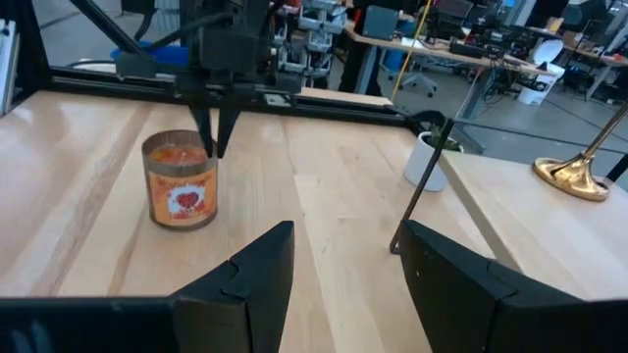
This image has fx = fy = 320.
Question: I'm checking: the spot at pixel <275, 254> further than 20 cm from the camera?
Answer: no

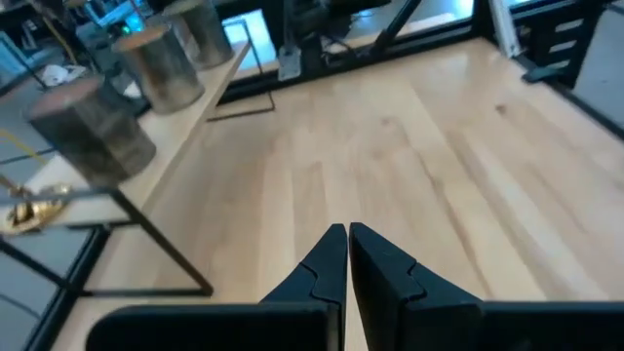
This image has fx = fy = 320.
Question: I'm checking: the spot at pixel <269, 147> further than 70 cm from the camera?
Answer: no

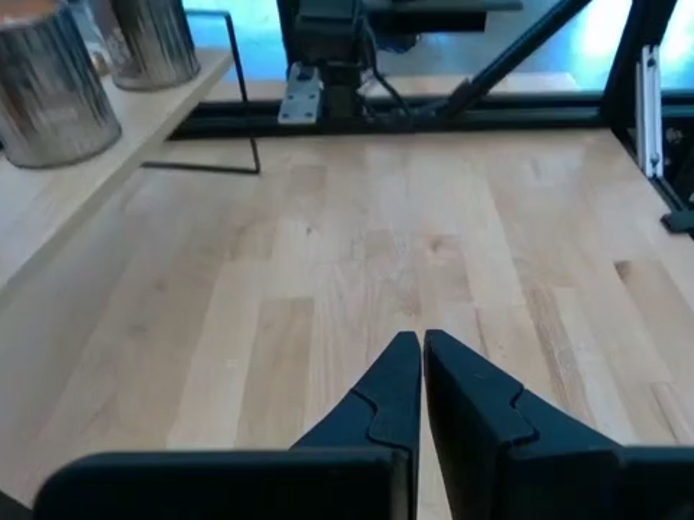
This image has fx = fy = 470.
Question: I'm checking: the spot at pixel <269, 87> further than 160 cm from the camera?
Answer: no

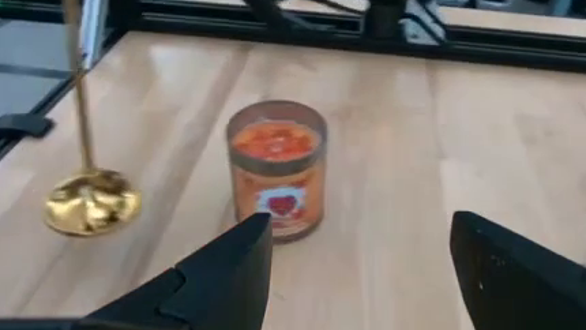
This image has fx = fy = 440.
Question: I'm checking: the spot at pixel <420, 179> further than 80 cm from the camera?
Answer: no

